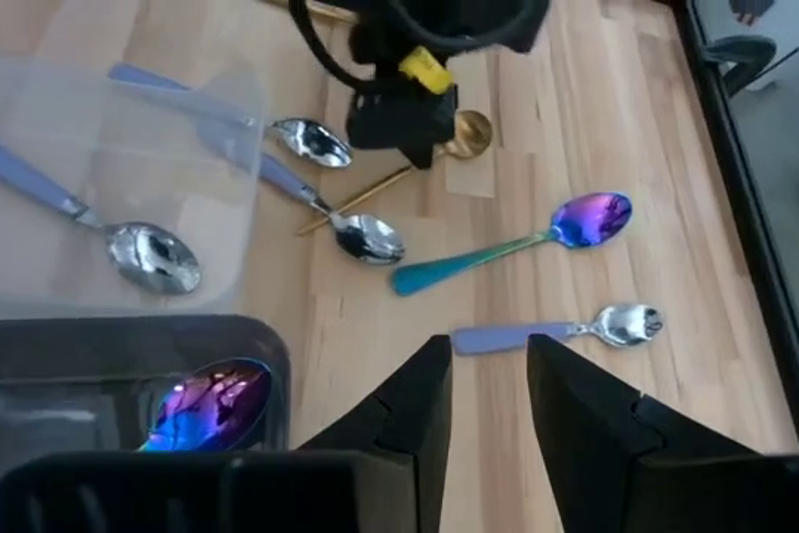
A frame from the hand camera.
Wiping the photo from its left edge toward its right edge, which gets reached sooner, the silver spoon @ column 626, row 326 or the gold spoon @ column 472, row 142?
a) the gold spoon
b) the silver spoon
a
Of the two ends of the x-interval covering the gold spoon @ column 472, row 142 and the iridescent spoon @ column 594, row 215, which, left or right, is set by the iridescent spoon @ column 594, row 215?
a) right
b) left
a
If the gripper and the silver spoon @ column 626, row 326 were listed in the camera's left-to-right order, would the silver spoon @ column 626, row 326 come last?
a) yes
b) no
a
